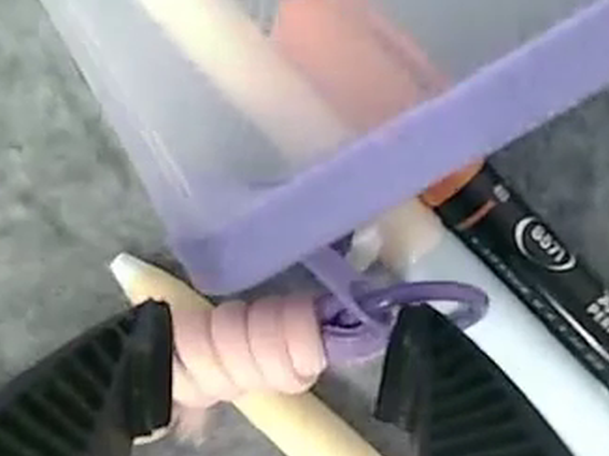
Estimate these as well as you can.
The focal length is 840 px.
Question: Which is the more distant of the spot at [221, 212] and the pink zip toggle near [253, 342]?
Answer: spot at [221, 212]

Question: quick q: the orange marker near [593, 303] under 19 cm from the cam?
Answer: Yep

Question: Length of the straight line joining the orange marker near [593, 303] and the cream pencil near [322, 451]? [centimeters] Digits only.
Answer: 5.3

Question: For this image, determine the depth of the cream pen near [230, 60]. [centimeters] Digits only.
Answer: 15.1

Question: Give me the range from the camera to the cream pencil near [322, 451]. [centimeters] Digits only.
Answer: 15.2

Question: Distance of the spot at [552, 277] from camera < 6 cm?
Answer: Nope

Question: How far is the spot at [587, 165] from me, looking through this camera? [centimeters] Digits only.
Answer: 14.9

